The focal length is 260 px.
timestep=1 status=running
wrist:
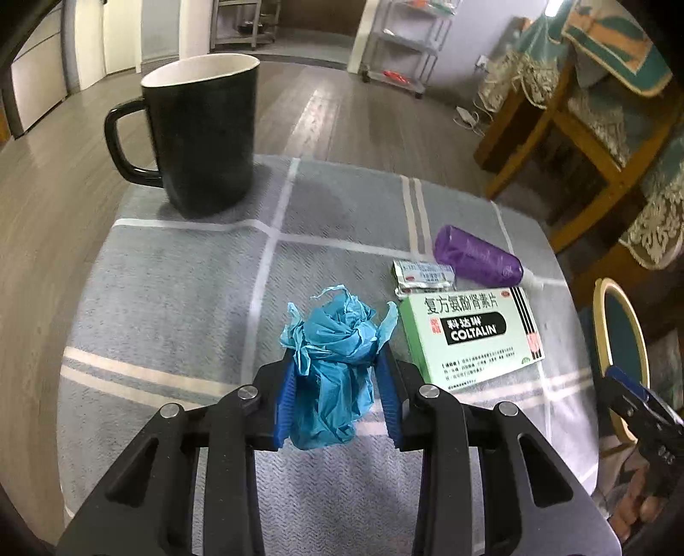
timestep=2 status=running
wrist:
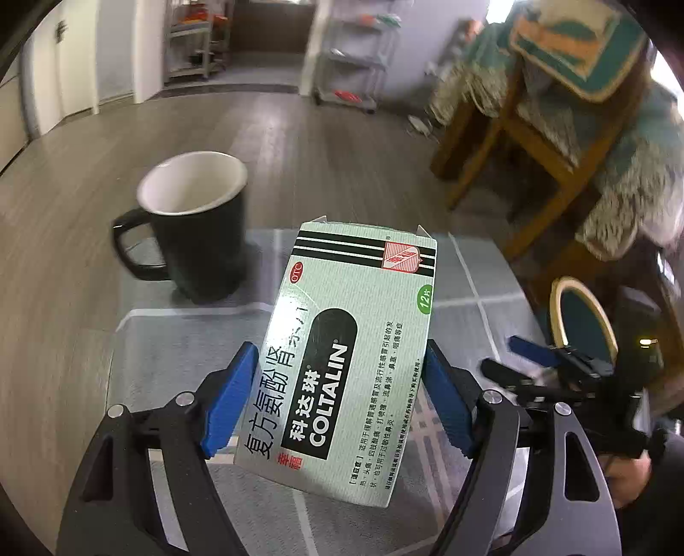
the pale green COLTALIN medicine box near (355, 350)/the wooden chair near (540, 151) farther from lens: the wooden chair
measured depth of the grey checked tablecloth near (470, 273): 33.2 cm
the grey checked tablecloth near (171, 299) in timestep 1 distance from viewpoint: 14.8 cm
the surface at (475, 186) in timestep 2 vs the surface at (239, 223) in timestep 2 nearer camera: the surface at (239, 223) in timestep 2
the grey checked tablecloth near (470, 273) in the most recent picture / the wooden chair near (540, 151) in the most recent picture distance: 47.2 cm
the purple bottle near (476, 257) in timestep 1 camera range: 19.7 cm
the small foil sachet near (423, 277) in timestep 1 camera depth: 19.1 cm
